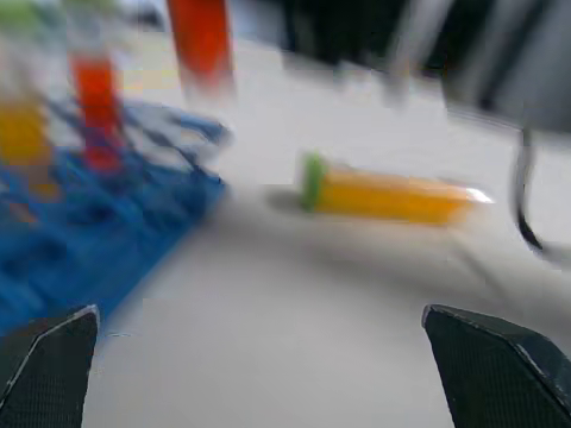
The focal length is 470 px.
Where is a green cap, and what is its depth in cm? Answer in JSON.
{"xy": [315, 167], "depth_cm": 29.9}
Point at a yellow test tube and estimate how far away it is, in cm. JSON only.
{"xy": [333, 189], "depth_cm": 30.0}
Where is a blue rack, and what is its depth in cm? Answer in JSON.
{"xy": [32, 258], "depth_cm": 19.2}
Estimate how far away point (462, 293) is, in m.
0.25
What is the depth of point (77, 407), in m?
0.09
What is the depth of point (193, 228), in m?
0.28
